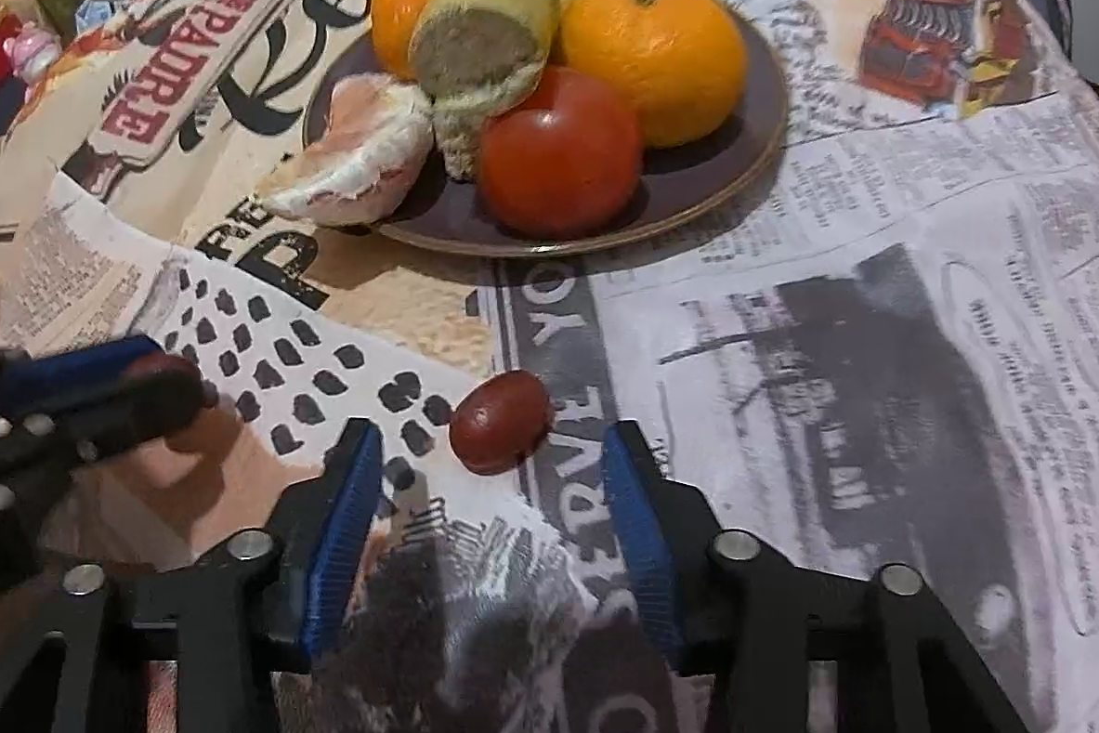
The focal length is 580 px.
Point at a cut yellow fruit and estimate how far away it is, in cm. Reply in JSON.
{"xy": [491, 3], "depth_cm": 12.1}
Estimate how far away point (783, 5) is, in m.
0.238
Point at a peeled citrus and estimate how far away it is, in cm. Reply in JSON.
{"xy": [357, 165], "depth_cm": 16.2}
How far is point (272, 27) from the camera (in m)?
0.302
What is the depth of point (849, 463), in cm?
12.3
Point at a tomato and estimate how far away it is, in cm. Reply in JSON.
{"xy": [563, 163], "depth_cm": 14.6}
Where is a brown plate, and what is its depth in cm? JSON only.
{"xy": [770, 119], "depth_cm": 17.7}
